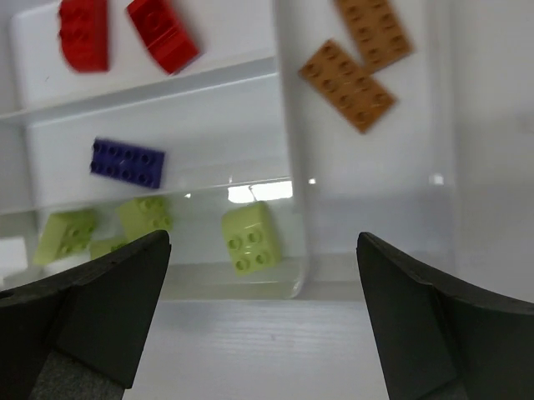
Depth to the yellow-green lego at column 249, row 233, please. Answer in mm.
About 234mm
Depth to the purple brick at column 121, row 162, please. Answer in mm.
About 268mm
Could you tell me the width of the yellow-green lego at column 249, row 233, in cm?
About 3.6cm
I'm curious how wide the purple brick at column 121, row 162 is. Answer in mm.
About 30mm
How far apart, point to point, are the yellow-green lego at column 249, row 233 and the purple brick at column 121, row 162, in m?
About 0.126m
